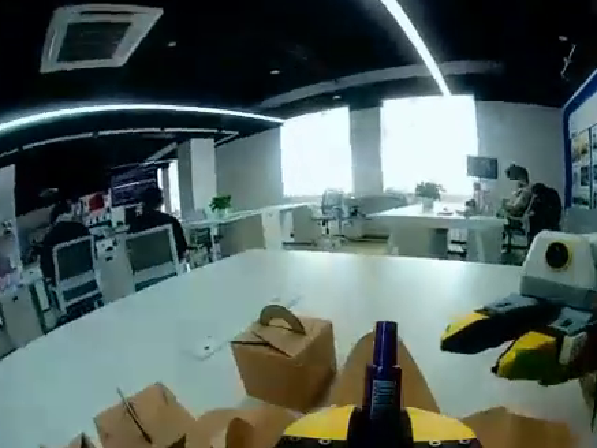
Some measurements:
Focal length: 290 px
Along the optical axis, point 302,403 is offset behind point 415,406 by 0.12 meters.
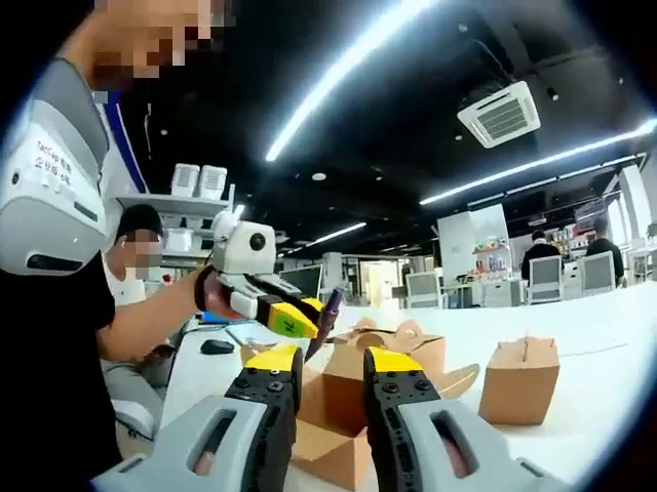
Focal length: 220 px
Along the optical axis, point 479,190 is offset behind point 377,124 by 1.45 meters.
